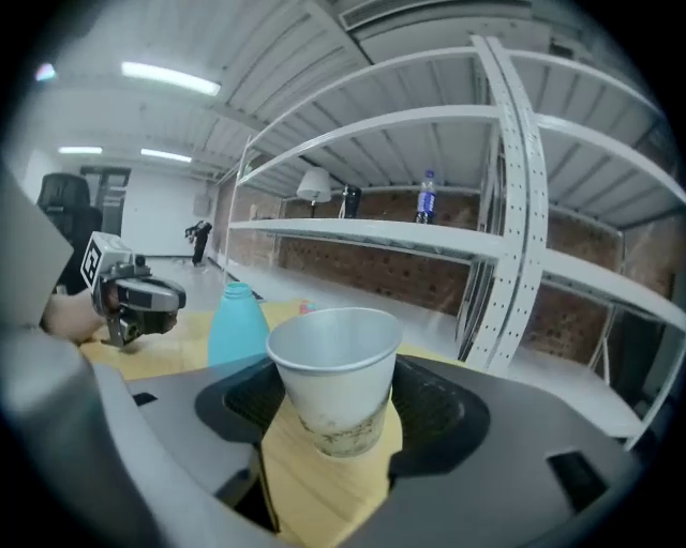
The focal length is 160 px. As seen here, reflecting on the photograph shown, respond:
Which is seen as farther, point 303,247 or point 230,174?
point 230,174

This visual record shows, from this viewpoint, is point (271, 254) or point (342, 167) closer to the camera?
point (342, 167)

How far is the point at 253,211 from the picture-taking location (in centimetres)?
116.2

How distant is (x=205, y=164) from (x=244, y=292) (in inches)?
214.18

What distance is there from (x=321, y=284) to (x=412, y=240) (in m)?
0.91

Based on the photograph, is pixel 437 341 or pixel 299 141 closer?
pixel 437 341

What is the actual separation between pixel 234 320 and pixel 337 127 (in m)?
1.45

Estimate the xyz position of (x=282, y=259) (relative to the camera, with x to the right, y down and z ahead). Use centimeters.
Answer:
(-70.6, -19.5, 191.9)

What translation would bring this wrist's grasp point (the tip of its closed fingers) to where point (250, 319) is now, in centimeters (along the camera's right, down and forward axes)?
(-7.6, -1.2, 3.0)

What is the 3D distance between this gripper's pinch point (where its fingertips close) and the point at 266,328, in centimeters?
8.1

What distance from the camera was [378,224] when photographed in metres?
0.48

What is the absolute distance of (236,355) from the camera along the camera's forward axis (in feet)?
0.41

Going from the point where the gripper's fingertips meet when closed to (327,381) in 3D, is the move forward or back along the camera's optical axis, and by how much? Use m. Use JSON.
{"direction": "back", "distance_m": 0.050}

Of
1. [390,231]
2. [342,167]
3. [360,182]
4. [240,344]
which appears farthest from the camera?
[360,182]

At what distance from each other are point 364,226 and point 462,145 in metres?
0.55

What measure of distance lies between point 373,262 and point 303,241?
840 millimetres

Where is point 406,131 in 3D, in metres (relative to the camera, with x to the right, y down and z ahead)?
(0.265, -0.575, 0.489)

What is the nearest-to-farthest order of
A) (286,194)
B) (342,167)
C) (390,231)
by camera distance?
(390,231), (342,167), (286,194)

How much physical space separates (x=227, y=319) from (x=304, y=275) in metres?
1.33

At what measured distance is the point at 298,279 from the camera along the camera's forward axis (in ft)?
4.24

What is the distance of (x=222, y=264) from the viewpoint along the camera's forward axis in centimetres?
347.4

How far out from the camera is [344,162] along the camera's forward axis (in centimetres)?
84.0

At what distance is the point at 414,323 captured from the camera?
72.7 centimetres

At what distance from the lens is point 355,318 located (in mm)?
100

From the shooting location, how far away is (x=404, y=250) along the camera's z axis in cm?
100.8

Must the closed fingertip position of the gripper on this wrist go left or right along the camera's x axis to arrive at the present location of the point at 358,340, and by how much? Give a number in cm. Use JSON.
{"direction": "right", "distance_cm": 1.9}

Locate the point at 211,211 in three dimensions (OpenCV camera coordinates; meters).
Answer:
(-4.118, -2.063, 4.202)
